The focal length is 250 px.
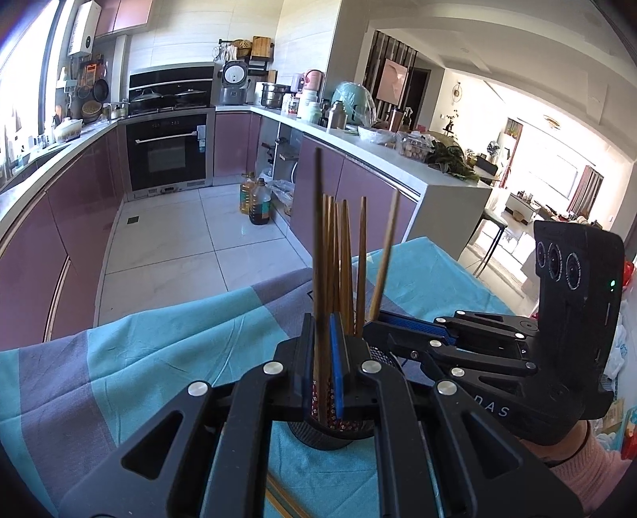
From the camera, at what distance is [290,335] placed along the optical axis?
0.300 meters

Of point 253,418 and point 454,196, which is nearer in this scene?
point 253,418

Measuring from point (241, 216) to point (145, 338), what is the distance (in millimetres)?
1726

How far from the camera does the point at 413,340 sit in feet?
0.471

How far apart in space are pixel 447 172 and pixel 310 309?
2.916ft

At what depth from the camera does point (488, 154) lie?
4.055 metres

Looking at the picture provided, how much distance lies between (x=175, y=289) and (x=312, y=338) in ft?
4.397

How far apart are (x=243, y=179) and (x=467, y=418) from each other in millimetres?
2540

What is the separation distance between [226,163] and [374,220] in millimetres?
1816

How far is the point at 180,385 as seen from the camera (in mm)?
210

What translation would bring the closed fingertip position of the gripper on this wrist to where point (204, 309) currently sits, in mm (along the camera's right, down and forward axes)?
(-152, 32, 160)

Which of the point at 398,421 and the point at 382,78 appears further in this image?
the point at 382,78

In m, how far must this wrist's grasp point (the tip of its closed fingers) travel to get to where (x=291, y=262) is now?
1.425

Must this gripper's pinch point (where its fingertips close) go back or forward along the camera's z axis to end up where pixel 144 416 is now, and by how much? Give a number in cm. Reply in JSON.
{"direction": "forward", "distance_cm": 3.7}

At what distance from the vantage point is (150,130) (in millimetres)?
1497

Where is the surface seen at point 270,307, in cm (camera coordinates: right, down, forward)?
(-6.9, 6.7, 32.3)

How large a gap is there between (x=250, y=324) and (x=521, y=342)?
0.954 feet

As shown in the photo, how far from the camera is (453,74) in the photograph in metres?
3.144

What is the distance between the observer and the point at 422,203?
70.1cm

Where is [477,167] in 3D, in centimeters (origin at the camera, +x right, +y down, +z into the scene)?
(162.5, -94.1, 205.0)

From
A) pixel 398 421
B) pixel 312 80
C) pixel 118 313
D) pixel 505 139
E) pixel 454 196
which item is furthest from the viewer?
pixel 505 139

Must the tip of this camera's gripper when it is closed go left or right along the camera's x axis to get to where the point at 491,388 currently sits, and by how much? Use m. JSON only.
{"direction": "right", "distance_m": 0.085}

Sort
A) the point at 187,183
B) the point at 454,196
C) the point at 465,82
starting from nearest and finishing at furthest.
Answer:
the point at 454,196
the point at 187,183
the point at 465,82

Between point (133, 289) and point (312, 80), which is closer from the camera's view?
point (133, 289)

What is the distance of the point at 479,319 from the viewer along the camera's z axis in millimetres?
167

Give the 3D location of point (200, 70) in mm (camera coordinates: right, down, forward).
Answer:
(-1183, -1840, 1654)

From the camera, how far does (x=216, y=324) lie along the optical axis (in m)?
0.281
